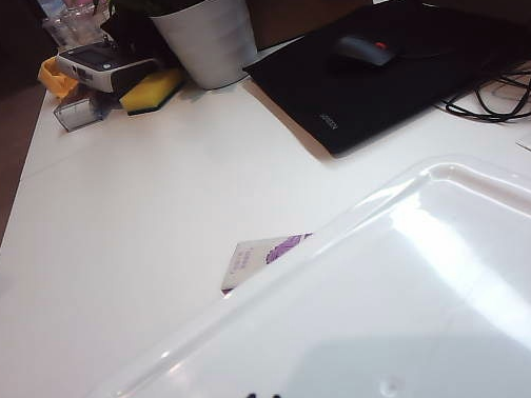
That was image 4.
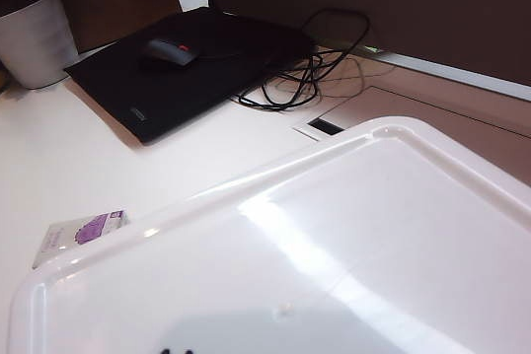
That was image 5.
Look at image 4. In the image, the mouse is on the right.
